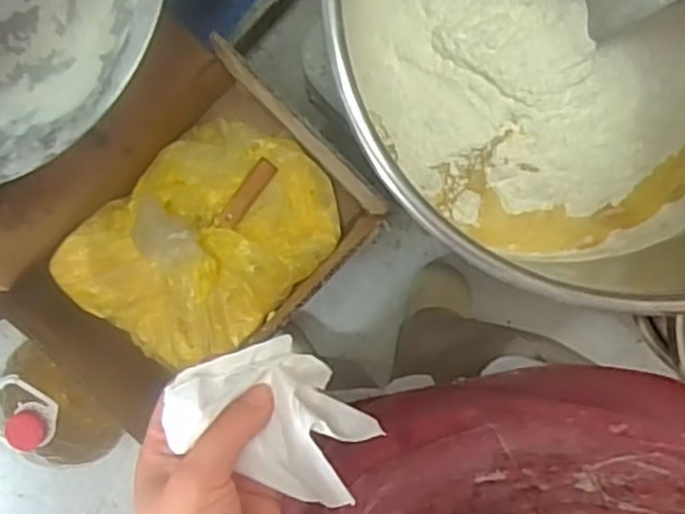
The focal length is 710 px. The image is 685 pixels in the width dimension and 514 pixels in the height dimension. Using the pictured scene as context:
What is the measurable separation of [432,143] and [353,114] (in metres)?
0.240

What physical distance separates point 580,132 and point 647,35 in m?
0.104

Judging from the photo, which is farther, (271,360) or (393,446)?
(393,446)

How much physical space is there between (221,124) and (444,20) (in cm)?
31.5

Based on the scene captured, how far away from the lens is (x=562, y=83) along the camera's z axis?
70.1 cm

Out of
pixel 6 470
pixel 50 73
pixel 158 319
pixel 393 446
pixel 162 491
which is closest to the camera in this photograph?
pixel 162 491

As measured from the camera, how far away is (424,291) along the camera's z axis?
116.3 centimetres

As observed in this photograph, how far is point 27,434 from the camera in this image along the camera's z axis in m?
0.791

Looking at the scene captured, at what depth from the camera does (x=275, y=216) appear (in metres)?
0.905

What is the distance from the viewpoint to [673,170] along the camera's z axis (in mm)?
761

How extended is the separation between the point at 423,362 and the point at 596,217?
42.8 centimetres

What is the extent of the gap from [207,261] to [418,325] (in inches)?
15.78

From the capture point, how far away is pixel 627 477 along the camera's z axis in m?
0.404

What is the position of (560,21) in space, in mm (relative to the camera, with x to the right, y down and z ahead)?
(195, -214, 685)

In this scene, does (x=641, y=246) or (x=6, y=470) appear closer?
(x=641, y=246)

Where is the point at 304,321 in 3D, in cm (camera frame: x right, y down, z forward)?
(-6.3, 10.5, 115.7)

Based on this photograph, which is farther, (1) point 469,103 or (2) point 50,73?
(1) point 469,103

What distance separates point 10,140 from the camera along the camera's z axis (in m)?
0.579

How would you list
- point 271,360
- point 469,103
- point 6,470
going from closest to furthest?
point 271,360
point 469,103
point 6,470

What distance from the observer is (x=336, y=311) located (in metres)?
1.157

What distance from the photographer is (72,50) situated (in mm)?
598

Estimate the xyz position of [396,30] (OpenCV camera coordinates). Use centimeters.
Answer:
(5.1, -22.6, 73.0)

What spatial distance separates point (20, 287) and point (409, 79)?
0.509 metres
